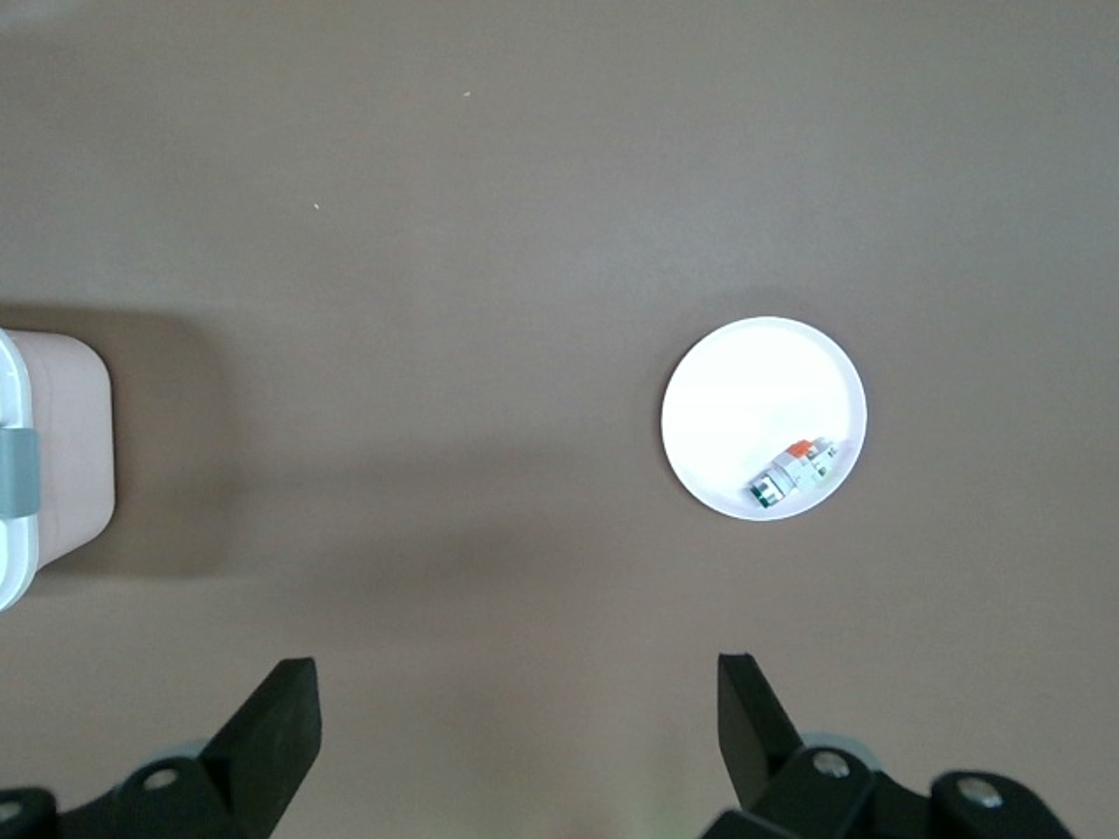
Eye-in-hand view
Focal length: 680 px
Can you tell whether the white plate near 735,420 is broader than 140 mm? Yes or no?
Yes.
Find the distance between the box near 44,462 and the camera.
About 510 mm.
